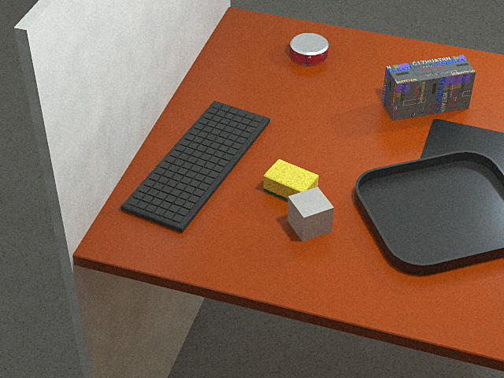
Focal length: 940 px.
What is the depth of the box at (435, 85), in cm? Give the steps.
True size ≈ 18.4 cm
Edge pixels: (383, 94), (473, 80)
Size in the image = √((473 - 383)² + (94 - 80)²) = 91 px
Distance = focal length × true size / size in the image = 940 × 18.4 / 91 = 190.1 cm
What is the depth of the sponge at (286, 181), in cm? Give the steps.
True size ≈ 8.4 cm
Edge pixels: (266, 173), (306, 189)
Size in the image = √((306 - 266)² + (189 - 173)²) = 43 px
Distance = focal length × true size / size in the image = 940 × 8.4 / 43 = 183.6 cm
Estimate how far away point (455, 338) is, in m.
1.512
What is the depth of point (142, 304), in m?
2.083
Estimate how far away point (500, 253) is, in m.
1.630
